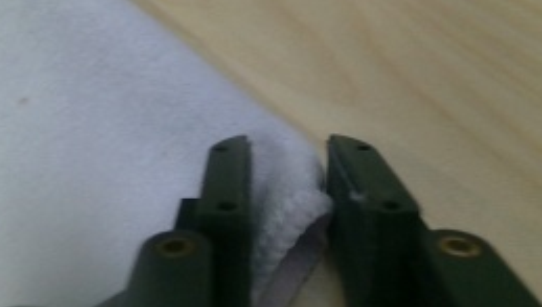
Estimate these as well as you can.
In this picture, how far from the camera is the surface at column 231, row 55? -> About 14 cm.
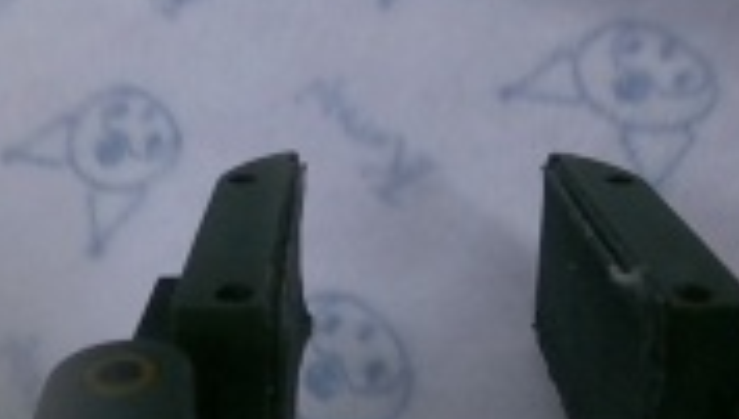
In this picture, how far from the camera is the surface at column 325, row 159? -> About 14 cm.
